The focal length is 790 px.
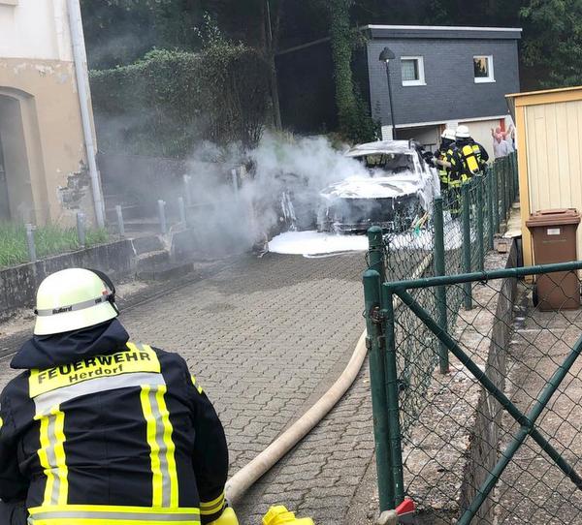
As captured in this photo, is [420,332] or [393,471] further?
[420,332]

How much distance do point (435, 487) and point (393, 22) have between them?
1225 inches

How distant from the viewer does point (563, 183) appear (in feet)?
32.6

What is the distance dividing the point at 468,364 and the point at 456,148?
11577 mm

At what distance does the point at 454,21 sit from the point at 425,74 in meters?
9.89

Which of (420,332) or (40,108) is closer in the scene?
(420,332)

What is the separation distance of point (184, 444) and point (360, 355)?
4040 mm

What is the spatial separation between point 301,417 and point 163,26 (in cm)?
2160

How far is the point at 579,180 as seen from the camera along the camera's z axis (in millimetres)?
9828

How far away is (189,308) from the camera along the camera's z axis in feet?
32.8

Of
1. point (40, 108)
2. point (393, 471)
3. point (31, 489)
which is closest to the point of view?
point (31, 489)

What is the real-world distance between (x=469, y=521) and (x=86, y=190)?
11395mm

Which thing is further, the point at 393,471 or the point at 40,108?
the point at 40,108

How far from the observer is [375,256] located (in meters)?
3.62

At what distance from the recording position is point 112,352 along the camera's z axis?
265 cm

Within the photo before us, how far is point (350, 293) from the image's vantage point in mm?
10219

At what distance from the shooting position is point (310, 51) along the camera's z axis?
2566 centimetres

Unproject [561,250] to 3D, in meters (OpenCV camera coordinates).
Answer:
(3.16, -0.14, 9.26)

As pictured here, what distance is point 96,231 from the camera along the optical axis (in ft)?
39.9

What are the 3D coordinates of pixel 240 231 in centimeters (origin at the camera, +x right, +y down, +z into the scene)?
(-94, -57, 1462)

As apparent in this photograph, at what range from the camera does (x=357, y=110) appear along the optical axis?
23.8m

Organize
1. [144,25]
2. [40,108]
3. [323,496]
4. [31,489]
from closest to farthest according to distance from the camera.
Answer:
1. [31,489]
2. [323,496]
3. [40,108]
4. [144,25]

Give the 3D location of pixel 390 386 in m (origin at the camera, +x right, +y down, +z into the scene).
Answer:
(0.38, 0.47, 2.99)
